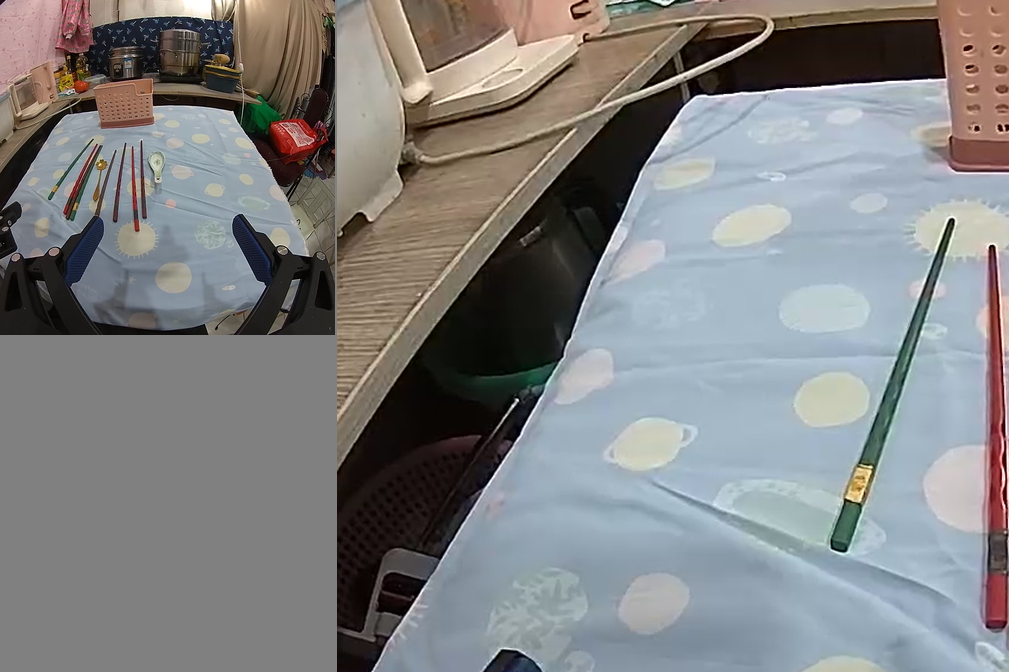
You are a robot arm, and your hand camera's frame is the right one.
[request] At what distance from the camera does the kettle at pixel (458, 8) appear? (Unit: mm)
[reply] 633 mm.
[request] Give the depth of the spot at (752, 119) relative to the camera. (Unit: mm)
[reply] 622 mm.
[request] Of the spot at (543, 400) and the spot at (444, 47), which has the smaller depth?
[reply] The spot at (543, 400).
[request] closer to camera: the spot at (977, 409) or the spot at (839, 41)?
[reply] The spot at (977, 409).
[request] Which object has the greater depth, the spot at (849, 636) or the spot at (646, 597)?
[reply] The spot at (646, 597).
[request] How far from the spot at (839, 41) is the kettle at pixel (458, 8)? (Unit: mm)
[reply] 427 mm.
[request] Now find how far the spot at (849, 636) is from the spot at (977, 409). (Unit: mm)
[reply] 122 mm.
